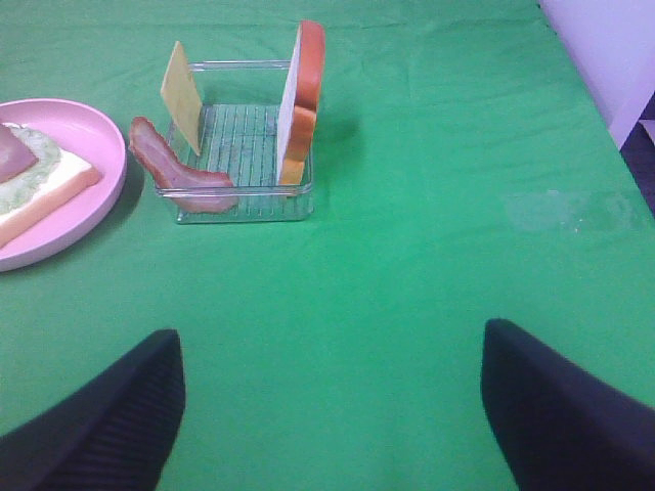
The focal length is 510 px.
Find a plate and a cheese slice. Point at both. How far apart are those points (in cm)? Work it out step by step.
Plate: pixel (82, 124), depth ≈ 52.4 cm
Cheese slice: pixel (181, 82), depth ≈ 50.9 cm
Difference in the image plane ≈ 11.2 cm
Depth difference = 52.4 - 50.9 = 1.5 cm
Total distance = sqrt(difference in the image plane^2 + depth difference^2) = sqrt(11.2^2 + 1.5^2) = 11.3 cm
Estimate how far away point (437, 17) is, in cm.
69.5
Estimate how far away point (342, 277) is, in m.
0.427
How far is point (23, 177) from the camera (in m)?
0.460
